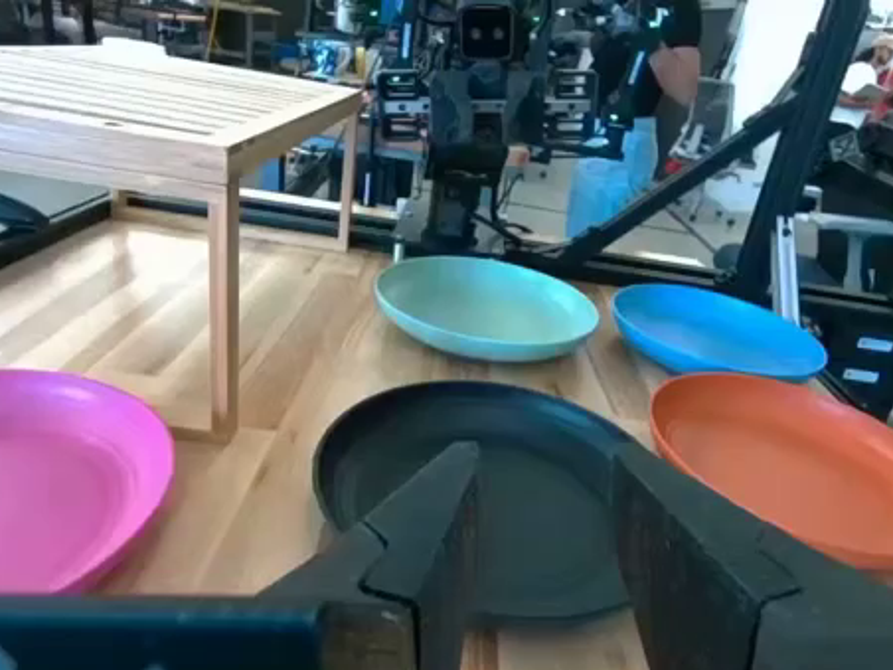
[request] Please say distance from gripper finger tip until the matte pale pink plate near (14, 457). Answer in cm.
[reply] I estimate 33.6 centimeters.
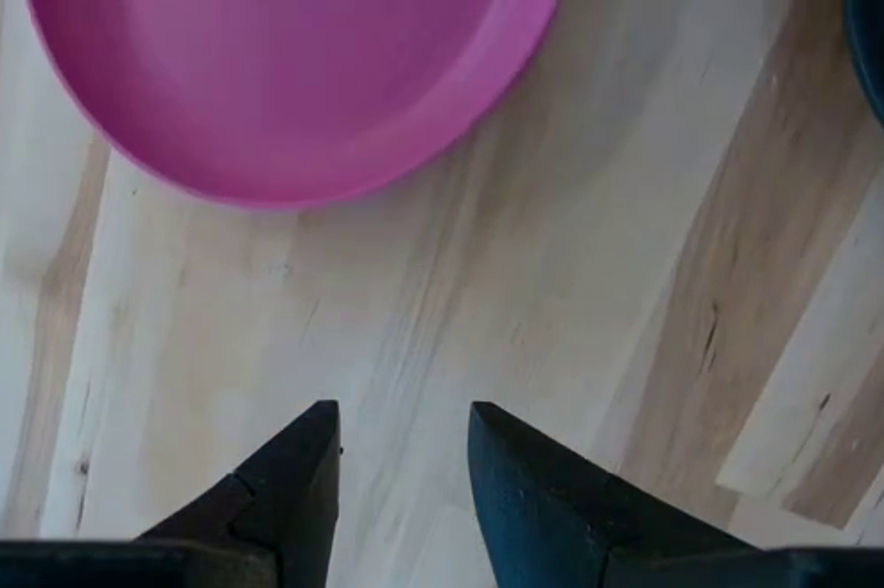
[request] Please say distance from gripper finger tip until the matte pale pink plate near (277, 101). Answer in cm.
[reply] I estimate 15.5 centimeters.
